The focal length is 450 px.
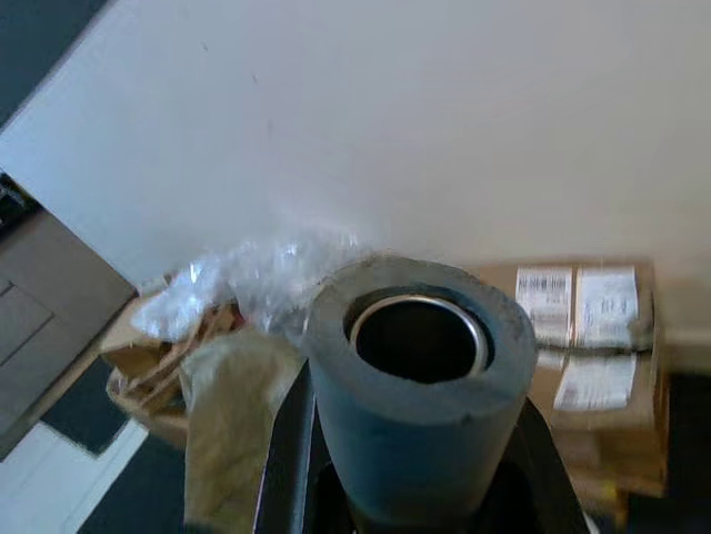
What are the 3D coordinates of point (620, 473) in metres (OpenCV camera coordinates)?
(0.413, 0.334, 0.692)

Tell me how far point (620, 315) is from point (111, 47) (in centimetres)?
107.4

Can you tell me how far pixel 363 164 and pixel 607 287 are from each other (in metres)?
0.481

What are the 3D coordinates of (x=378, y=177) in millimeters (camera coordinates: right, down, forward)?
(41, -157, 847)

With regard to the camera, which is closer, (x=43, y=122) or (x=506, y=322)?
(x=506, y=322)

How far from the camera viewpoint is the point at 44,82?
3.441ft

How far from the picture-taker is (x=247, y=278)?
1.068m

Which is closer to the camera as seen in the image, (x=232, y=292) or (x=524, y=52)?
(x=524, y=52)

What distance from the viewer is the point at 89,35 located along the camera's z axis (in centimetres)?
88.8

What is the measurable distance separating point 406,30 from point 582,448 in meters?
0.676

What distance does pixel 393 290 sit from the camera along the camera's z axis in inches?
2.55

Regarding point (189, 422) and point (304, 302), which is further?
point (304, 302)

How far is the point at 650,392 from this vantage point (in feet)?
2.004

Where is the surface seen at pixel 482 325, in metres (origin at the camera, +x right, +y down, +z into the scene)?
(0.018, 0.010, 0.065)

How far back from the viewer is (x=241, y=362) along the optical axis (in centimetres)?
85.0

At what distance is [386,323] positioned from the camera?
0.064 meters

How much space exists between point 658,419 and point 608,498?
0.662ft

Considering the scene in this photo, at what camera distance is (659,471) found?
64.8 cm

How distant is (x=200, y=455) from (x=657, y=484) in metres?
0.727

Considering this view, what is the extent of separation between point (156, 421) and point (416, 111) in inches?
39.34

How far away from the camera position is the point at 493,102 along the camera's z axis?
0.654 metres

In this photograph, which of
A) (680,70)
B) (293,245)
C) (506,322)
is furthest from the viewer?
(293,245)

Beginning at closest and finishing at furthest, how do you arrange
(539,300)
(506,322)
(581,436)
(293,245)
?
(506,322)
(581,436)
(539,300)
(293,245)
